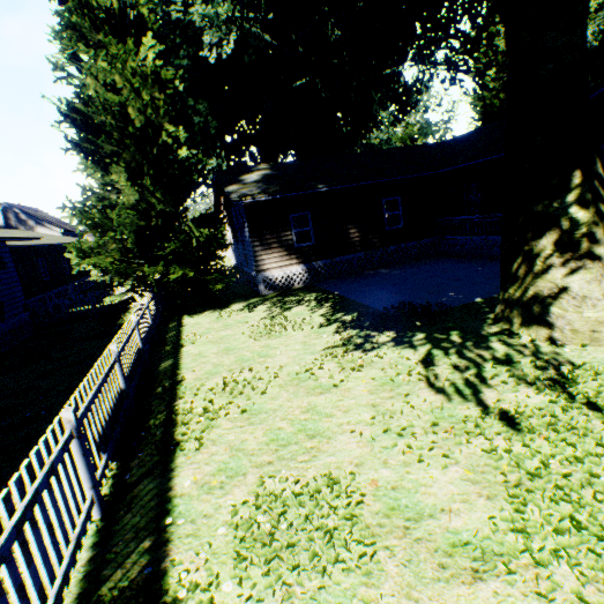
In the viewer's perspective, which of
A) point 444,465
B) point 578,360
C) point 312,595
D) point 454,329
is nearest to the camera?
point 312,595

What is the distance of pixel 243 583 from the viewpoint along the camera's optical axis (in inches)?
143

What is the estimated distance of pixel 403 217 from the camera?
19338mm

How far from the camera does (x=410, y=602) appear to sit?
3229 millimetres

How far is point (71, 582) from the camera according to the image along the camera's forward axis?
3.98 m

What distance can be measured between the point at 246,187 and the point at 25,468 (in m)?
15.4

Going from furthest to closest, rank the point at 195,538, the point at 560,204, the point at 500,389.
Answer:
the point at 560,204 > the point at 500,389 > the point at 195,538

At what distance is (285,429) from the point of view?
241 inches

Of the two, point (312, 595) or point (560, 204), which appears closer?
point (312, 595)

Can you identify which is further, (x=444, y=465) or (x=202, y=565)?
(x=444, y=465)

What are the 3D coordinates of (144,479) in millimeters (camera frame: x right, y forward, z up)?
(-2285, 5451, -2575)

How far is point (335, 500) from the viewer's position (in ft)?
14.6

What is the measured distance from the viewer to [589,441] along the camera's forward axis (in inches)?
185

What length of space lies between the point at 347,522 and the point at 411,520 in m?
0.69

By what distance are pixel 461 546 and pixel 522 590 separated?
1.84ft

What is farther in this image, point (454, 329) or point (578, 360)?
point (454, 329)

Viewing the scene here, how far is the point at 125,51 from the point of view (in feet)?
43.0

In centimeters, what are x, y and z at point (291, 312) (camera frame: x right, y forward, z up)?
(-39, 1362, -36)

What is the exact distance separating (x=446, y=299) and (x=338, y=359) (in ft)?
17.3

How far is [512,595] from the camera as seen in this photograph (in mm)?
3148

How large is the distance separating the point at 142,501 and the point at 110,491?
2.10ft

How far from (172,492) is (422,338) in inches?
247

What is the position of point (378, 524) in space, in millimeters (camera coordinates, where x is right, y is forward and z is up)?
(812, 4033, -2372)
